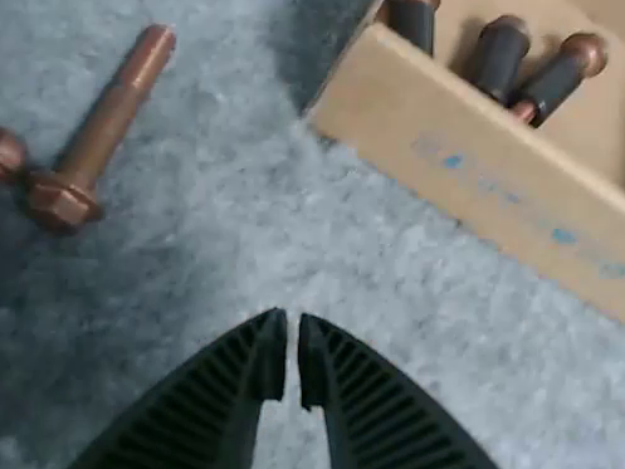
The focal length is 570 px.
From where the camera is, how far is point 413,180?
188 mm

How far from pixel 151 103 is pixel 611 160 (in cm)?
18.8

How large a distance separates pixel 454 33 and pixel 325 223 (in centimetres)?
10.9

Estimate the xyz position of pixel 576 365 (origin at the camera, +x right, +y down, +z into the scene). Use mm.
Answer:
(91, 45, 195)

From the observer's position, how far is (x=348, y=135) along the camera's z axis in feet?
0.60

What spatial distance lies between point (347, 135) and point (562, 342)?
10.4cm

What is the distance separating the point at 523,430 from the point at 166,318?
116 mm

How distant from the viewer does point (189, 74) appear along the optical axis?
0.589 feet

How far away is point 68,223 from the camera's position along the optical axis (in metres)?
0.14

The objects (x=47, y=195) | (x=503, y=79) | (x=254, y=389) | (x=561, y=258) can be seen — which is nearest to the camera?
(x=254, y=389)

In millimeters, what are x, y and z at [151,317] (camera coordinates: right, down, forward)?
(-42, 22, 152)

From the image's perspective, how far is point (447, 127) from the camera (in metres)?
0.16

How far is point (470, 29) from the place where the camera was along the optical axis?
0.768 ft

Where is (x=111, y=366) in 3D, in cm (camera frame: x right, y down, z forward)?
(-5.0, 3.3, 14.6)

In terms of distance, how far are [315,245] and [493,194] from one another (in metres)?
0.06

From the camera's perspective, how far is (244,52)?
0.19 meters

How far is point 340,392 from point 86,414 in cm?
7.2

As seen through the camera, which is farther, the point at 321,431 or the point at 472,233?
the point at 472,233

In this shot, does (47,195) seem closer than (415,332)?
Yes

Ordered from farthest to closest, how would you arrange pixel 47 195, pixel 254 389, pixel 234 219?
1. pixel 234 219
2. pixel 47 195
3. pixel 254 389

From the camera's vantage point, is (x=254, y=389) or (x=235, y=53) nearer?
(x=254, y=389)

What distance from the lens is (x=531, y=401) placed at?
0.18m

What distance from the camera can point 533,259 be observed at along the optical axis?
0.642ft
